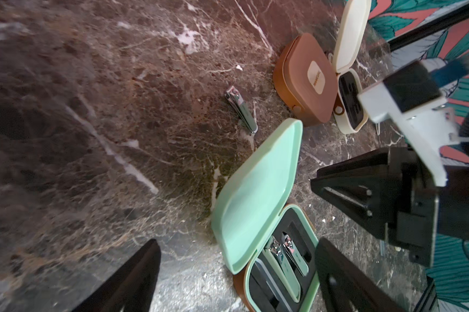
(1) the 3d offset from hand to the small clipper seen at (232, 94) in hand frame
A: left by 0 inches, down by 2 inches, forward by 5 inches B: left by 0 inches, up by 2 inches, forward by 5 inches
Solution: B
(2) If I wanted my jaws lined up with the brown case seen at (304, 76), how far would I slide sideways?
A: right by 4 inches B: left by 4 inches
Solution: A
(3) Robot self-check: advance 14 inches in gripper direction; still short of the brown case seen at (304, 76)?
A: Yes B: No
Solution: B
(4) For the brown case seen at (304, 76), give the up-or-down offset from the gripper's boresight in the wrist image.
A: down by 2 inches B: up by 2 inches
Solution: B
